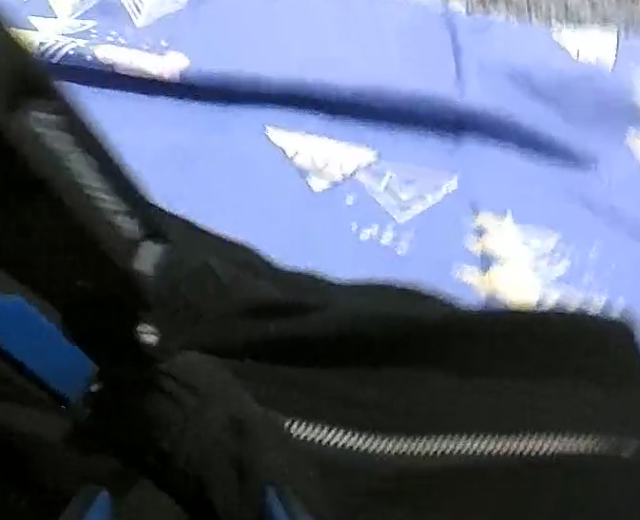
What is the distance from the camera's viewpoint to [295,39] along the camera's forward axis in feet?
1.97

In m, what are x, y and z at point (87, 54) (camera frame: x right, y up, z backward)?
(-0.198, 0.186, -0.581)

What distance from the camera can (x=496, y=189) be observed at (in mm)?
514

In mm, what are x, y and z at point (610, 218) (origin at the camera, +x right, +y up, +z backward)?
(224, 37, -513)

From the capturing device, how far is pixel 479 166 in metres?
0.53

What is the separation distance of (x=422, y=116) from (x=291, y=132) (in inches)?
4.31

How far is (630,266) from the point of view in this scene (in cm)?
45.6

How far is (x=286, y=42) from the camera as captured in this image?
23.53 inches

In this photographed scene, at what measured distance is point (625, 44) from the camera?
67.9 centimetres

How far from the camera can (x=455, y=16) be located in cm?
65.0

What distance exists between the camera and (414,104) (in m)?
0.56

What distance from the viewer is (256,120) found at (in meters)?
0.55

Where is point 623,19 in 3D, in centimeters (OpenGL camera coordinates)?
(39.0, 30.9, -80.2)
